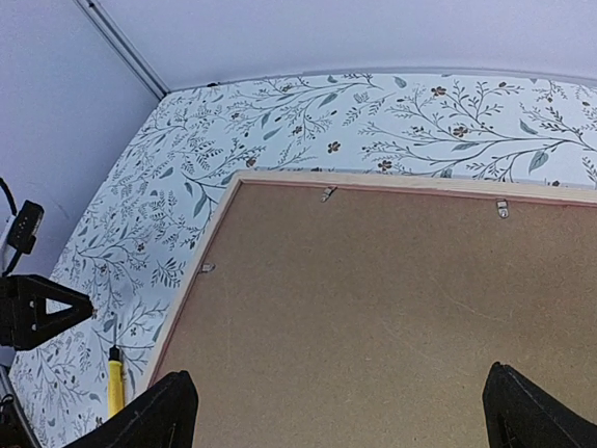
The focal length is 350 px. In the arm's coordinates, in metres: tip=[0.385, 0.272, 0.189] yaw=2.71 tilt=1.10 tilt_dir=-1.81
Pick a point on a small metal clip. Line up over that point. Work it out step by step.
Small metal clip: pixel (330, 189)
Where the gripper would land: (419, 413)
Error right in the picture ≈ -0.062 m
Error up in the picture ≈ 0.217 m
Picture right, in the arm's axes = (cos(yaw), sin(yaw)) = (cos(2.71), sin(2.71)) = (-0.908, 0.418)
Picture up, in the arm's axes = (-sin(yaw), cos(yaw)) = (-0.418, -0.908)
Move = error right · picture right + error up · picture up = -0.062 · (-0.908, 0.418) + 0.217 · (-0.418, -0.908) = (-0.034, -0.223) m
New position = tip + move = (0.385, 0.272) + (-0.034, -0.223) = (0.351, 0.049) m
Distance to move = √((-0.034)² + (-0.223)²) = 0.226 m
Already lined up (within 0.02 m)? 0.226 ≥ 0.02, so no
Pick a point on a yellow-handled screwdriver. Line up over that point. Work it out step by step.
Yellow-handled screwdriver: pixel (116, 389)
Where the gripper would land: (419, 413)
Error right in the picture ≈ -0.335 m
Error up in the picture ≈ 0.015 m
Picture right, in the arm's axes = (cos(yaw), sin(yaw)) = (cos(2.71), sin(2.71)) = (-0.908, 0.418)
Picture up, in the arm's axes = (-sin(yaw), cos(yaw)) = (-0.418, -0.908)
Move = error right · picture right + error up · picture up = -0.335 · (-0.908, 0.418) + 0.015 · (-0.418, -0.908) = (0.298, -0.154) m
New position = tip + move = (0.385, 0.272) + (0.298, -0.154) = (0.683, 0.118) m
Distance to move = √(0.298² + (-0.154)²) = 0.335 m
Already lined up (within 0.02 m)? 0.335 ≥ 0.02, so no
